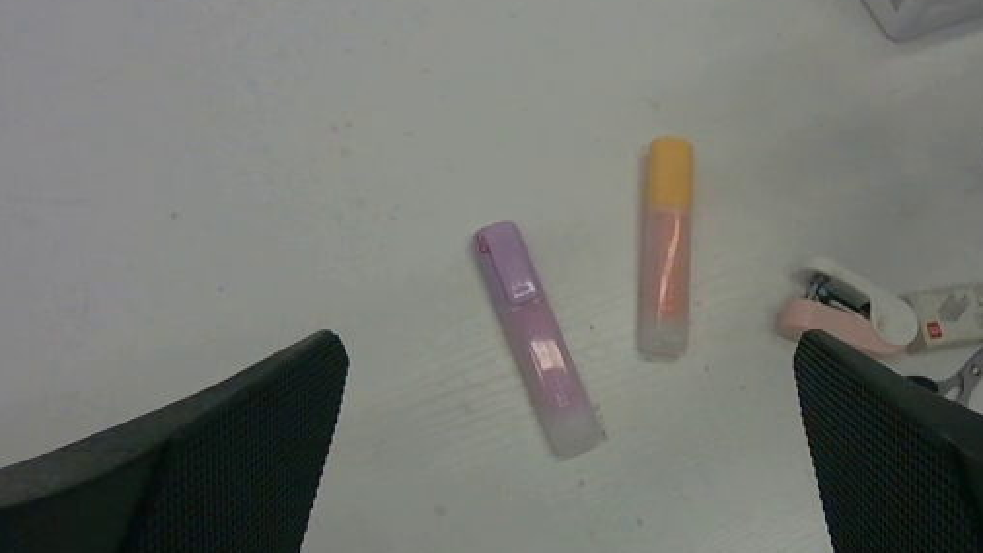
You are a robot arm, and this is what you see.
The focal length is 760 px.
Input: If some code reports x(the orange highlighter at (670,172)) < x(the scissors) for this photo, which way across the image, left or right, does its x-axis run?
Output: right
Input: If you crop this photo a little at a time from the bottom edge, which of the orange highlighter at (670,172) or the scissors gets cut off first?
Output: the scissors
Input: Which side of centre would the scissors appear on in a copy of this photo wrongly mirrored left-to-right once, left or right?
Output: left
